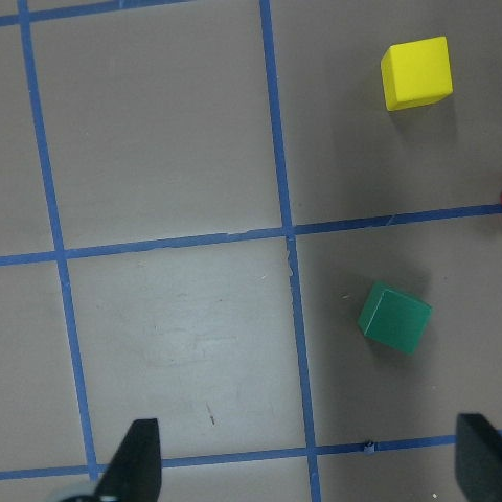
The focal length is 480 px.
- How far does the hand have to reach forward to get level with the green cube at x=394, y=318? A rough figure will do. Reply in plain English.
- Roughly 29 centimeters.
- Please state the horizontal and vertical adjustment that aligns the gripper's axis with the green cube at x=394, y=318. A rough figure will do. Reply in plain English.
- The gripper should go 10 centimeters to the right and 4 centimeters down.
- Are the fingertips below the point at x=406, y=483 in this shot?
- No.
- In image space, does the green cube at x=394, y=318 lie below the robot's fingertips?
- No.
